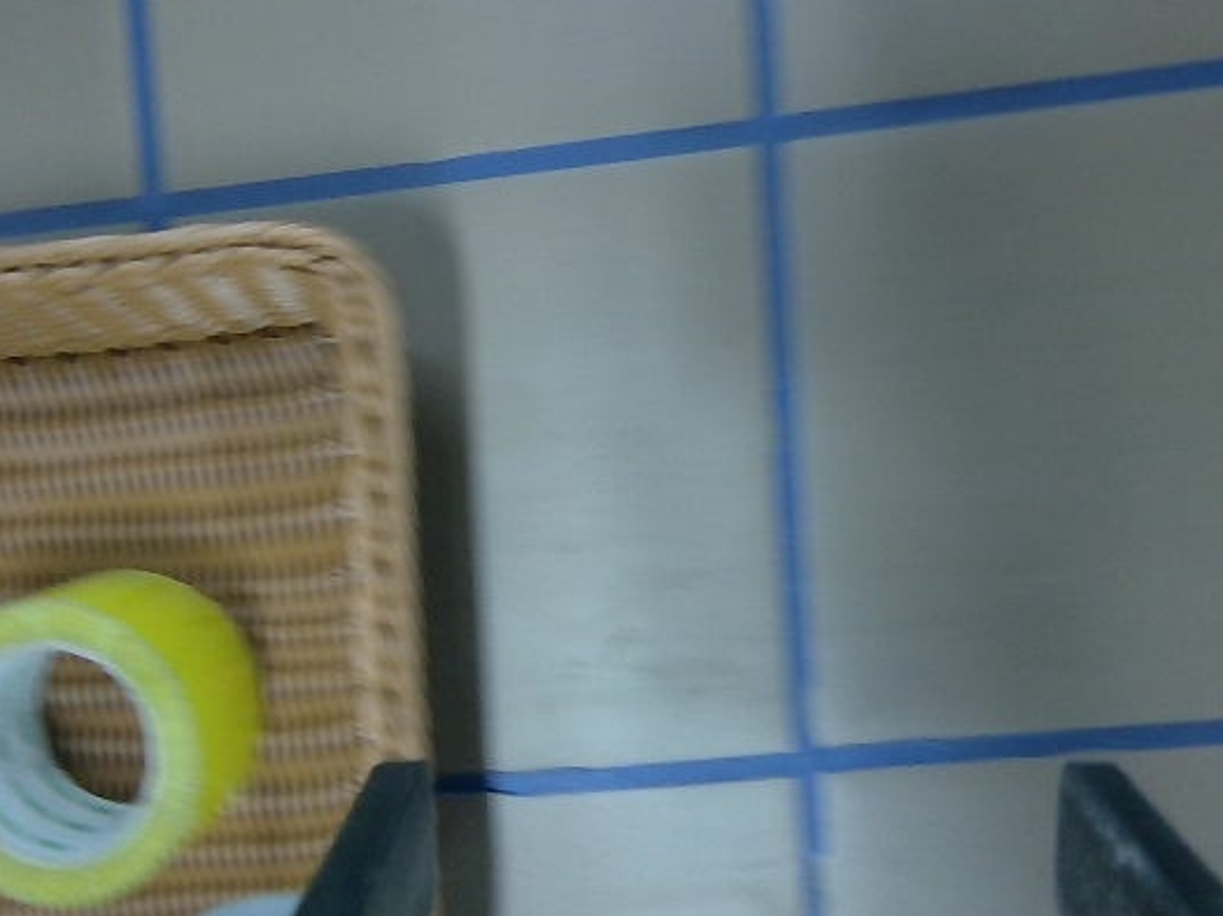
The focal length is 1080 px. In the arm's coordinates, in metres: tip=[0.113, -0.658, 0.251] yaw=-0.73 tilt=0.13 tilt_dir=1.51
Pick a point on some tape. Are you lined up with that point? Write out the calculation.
Tape: at (12, 821)
Going straight down, the gripper lands at: (747, 547)
Offset right in the picture ~ -0.272 m
Offset up in the picture ~ -0.093 m
Picture right, in the arm's axes = (cos(yaw), sin(yaw)) = (cos(-0.73), sin(-0.73)) = (0.745, -0.667)
Picture up, in the arm's axes = (-sin(yaw), cos(yaw)) = (0.667, 0.745)
Move = offset right * picture right + offset up * picture up = -0.272 * (0.745, -0.667) + (-0.093) * (0.667, 0.745) = (-0.265, 0.112) m
Goal = tip + move = (0.113, -0.658) + (-0.265, 0.112) = (-0.152, -0.546) m
Distance to move = sqrt((-0.265)**2 + 0.112**2) = 0.288 m
Lined up (within 0.02 m)? 0.288 >= 0.02, so no
